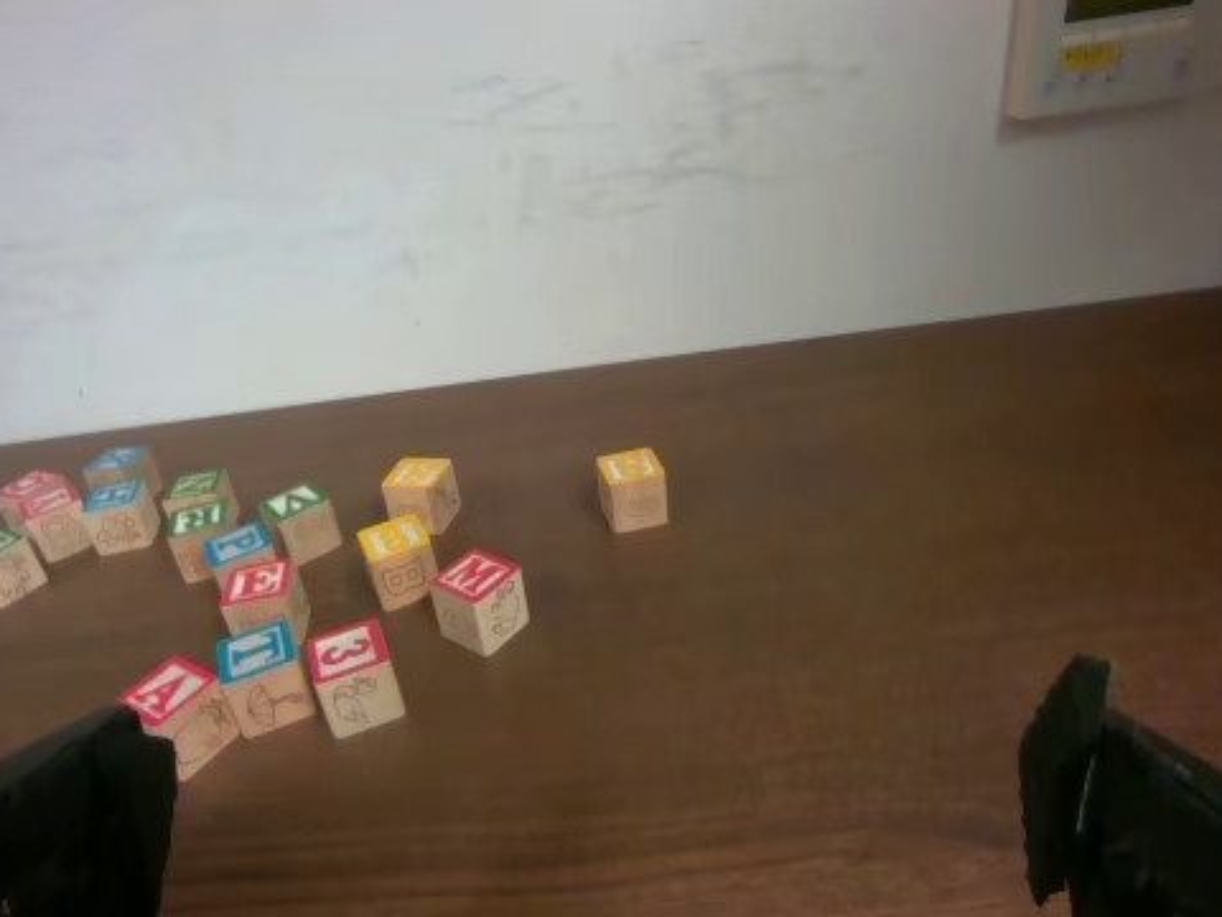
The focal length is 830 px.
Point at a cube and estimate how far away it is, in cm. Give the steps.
Pixel: (260, 666)
Opposite edges: (247, 632), (280, 725)
Size in the image = sqrt((280 - 247)^2 + (725 - 632)^2) = 99 px
Real size: about 4.1 cm
Depth = focal length * real size / size in the image = 830 * 4.1 / 99 = 34.4 cm
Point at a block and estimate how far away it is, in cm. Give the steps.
Pixel: (350, 666)
Opposite edges: (338, 629), (368, 726)
Size in the image = sqrt((368 - 338)^2 + (726 - 629)^2) = 102 px
Real size: about 4.1 cm
Depth = focal length * real size / size in the image = 830 * 4.1 / 102 = 33.4 cm
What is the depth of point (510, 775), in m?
0.31
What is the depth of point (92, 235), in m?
0.57
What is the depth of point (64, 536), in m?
0.48
